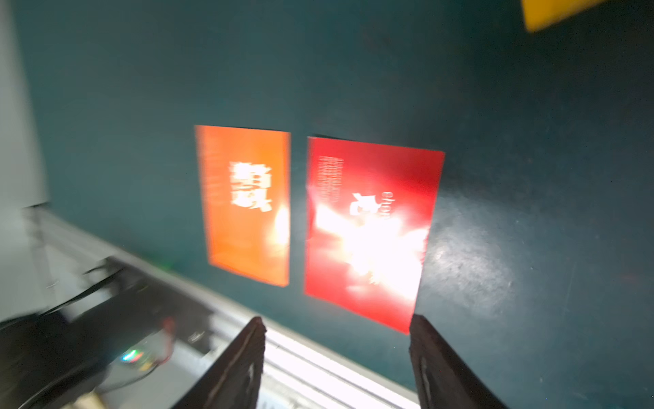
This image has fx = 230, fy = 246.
Quick one, camera's view: which side of the orange postcard at pixel column 242, row 156 is farther from the gripper, right or left?
left
After turning the image a quarter turn clockwise, would the red postcard at pixel column 371, row 183 sit above or below the orange postcard at pixel column 242, row 156?
below
